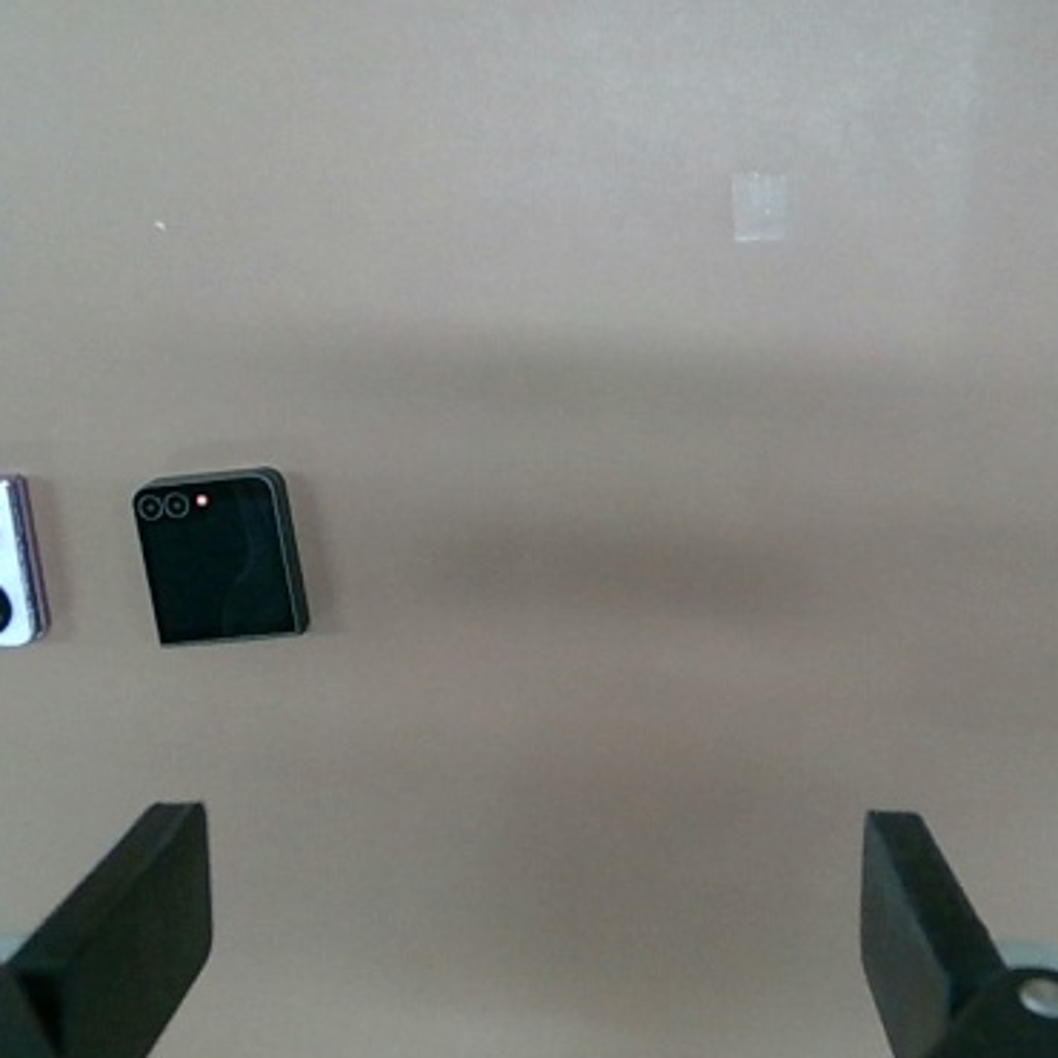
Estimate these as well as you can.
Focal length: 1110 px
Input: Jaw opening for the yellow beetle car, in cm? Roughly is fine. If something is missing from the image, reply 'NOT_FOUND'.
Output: NOT_FOUND
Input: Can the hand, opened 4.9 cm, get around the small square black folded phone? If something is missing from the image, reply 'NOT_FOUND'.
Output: no
